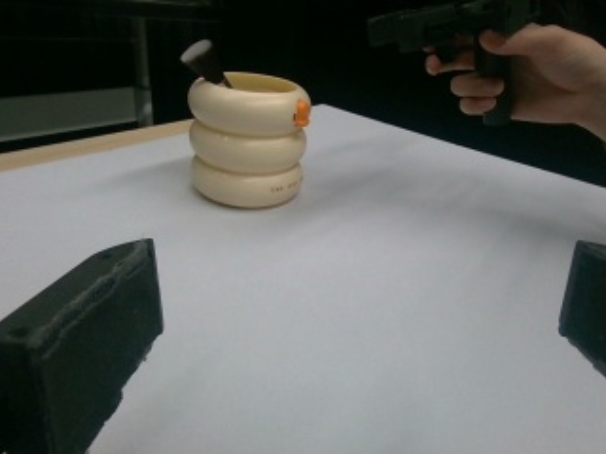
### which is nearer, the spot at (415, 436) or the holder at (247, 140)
The spot at (415, 436), it seems.

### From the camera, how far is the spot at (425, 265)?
32.0 cm from the camera.

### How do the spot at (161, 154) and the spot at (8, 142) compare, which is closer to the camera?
That's the spot at (161, 154).

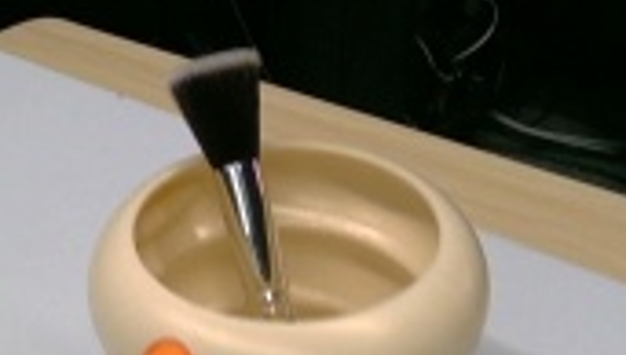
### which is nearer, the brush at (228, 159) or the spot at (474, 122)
The brush at (228, 159), it seems.

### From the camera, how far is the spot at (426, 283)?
18.5 cm from the camera.

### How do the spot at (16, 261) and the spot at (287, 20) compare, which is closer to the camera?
That's the spot at (16, 261).

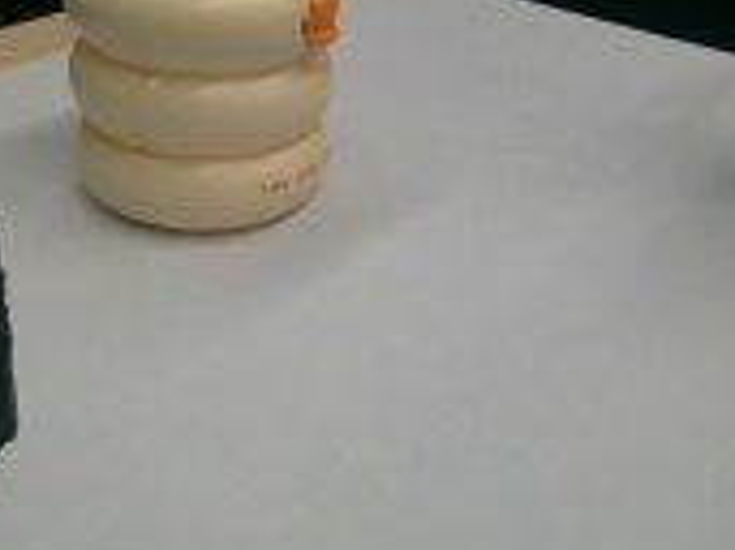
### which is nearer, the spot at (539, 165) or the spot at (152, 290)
The spot at (152, 290), it seems.

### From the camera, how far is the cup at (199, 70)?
32.2 cm from the camera.

